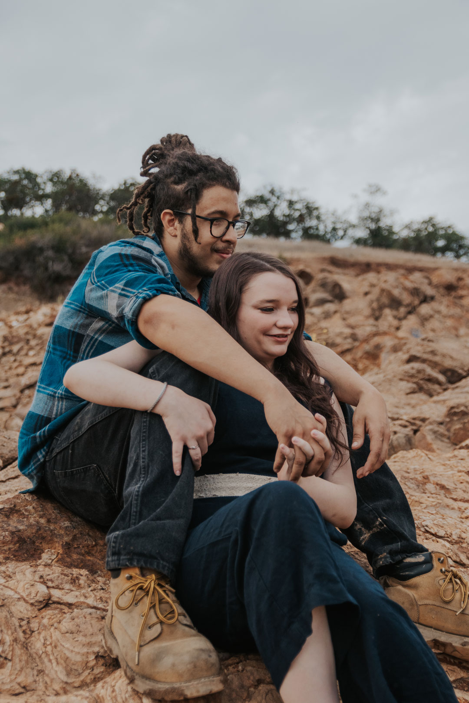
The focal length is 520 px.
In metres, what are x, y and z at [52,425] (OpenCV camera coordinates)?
(-0.72, 0.30, 2.08)

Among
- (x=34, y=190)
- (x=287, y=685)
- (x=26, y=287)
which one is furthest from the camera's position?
(x=34, y=190)

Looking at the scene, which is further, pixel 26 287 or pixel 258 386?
pixel 26 287

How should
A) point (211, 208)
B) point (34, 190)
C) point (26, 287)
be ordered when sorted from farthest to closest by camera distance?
point (34, 190)
point (26, 287)
point (211, 208)

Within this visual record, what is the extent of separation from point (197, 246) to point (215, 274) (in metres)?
0.49

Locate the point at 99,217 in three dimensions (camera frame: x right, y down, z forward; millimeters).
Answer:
(-4298, -4270, 16609)

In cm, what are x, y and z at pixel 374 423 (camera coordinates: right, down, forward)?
(55, 28, 205)

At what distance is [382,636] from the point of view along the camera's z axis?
1.32 meters

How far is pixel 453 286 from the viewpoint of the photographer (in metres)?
9.30

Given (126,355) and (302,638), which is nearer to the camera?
(302,638)

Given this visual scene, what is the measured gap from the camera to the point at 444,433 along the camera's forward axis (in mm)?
4176

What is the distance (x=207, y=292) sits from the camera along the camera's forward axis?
9.69 feet

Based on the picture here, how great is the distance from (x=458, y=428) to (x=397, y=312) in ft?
14.9

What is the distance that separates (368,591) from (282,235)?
79.4 ft

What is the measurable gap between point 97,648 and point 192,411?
0.74 meters

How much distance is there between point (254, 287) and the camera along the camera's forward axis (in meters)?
2.09

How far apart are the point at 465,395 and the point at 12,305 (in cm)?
1051

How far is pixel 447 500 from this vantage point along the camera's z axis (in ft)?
10.2

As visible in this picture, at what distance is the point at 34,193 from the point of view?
2266cm

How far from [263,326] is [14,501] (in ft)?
4.27

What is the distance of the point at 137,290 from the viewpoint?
1.92m

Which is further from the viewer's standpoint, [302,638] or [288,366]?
[288,366]

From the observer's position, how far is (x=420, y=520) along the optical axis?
2.79 m
